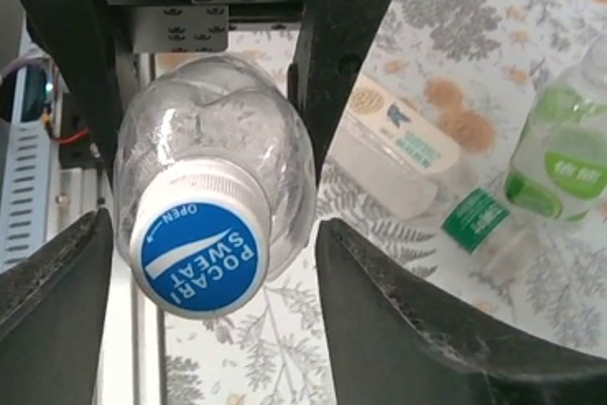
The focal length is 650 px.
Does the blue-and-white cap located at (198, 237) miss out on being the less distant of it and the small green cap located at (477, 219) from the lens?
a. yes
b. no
b
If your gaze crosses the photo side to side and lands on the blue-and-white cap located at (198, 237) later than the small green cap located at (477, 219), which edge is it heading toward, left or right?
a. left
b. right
a
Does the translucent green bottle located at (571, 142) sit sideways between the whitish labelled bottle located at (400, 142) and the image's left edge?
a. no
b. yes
a
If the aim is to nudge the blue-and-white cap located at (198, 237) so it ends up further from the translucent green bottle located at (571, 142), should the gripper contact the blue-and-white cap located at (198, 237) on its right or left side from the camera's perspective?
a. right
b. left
a
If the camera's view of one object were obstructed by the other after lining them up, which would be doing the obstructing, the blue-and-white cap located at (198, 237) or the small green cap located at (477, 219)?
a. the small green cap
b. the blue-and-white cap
b
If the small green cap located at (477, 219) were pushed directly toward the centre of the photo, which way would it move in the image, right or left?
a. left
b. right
a
